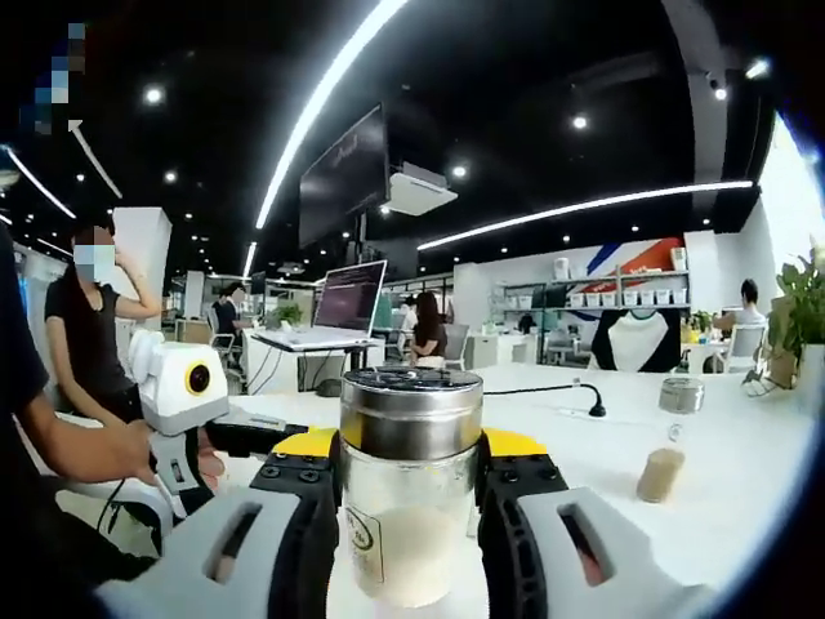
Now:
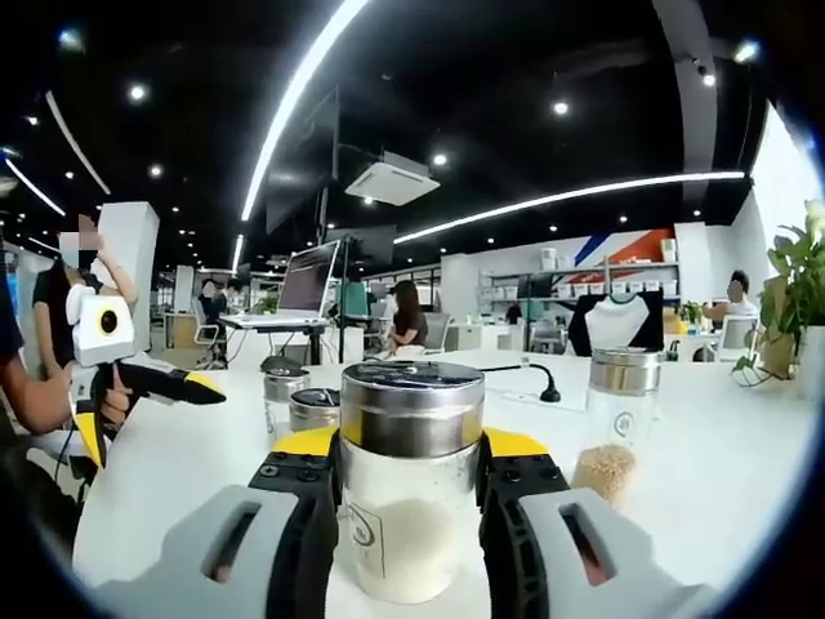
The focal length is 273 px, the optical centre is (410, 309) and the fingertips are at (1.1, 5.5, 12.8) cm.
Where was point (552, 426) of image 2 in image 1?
[595, 438]
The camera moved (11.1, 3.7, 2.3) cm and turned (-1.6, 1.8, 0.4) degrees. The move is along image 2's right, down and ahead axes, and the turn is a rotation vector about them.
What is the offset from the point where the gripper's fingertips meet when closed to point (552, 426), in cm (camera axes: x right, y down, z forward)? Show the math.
In image 1: (595, 438)
Lens distortion: too large to triangulate
Estimated depth ~ 29.8 cm
Right of the camera ~ 18.6 cm
Down from the camera ~ 15.3 cm
Offset = (right, down, depth) - fingertips = (18.6, 15.3, 29.8) - (1.1, 5.5, 12.8) = (17.5, 9.8, 17.0) cm
Between the fingers? no
